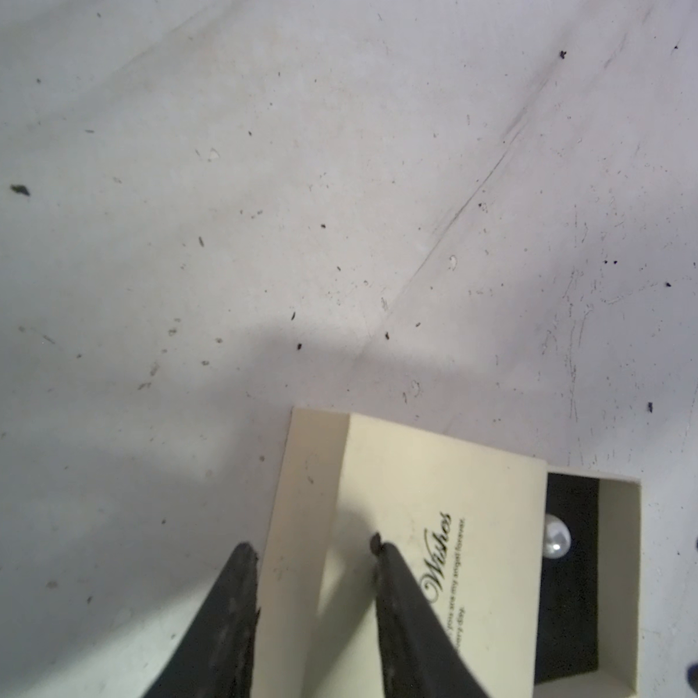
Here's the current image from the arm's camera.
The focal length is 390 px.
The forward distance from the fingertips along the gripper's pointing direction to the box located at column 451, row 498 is 16 mm.
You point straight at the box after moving 36 mm right and 4 mm up.
